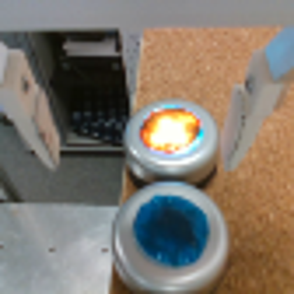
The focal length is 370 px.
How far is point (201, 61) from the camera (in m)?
0.364
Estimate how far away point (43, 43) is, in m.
1.452
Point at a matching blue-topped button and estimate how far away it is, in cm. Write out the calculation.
Pixel: (173, 232)
Endpoints: (134, 231), (208, 231)
Apparent size = 208 - 134 = 74 px
Real size: about 4.1 cm
Distance = focal length * real size / apparent size = 370 * 4.1 / 74 = 20.5 cm
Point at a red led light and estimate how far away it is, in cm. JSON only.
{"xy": [176, 134], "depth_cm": 25.5}
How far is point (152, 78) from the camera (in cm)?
35.3
